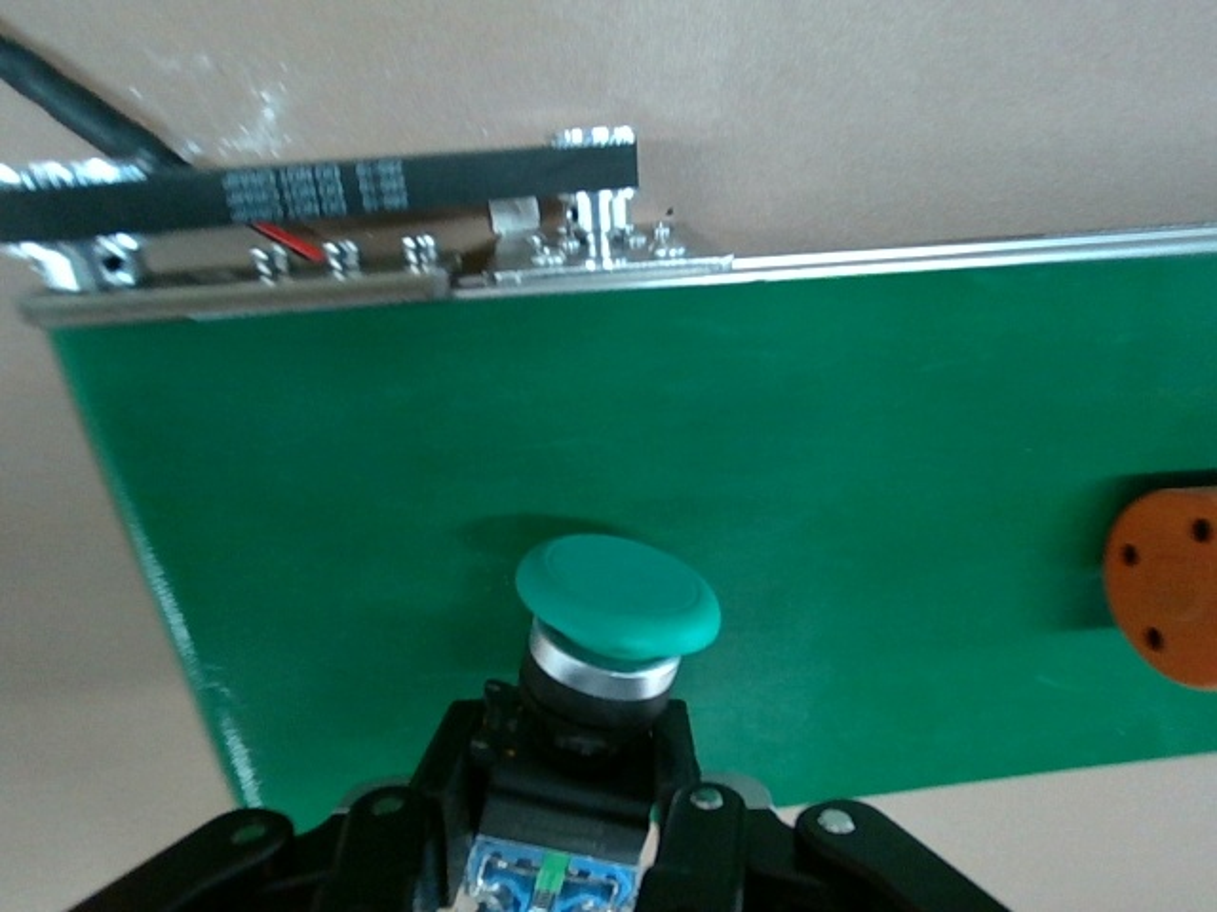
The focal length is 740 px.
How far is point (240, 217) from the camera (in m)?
0.135
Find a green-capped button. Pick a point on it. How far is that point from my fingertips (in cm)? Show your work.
Where the fingertips would meet: at (568, 742), depth: about 16.4 cm
Green-capped button: at (618, 597), depth: about 13.9 cm
Forward = object depth - fingertip depth = 13.9 - 16.4 = -2.5 cm
Right of the fingertips: about 1.1 cm
Down from the fingertips: about -3.7 cm
Total distance = sqrt(forward^2 + right^2 + down^2) = sqrt((-2.5)^2 + 1.1^2 + (-3.7)^2) = 4.6 cm
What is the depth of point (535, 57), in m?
0.183
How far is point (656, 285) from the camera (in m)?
0.141
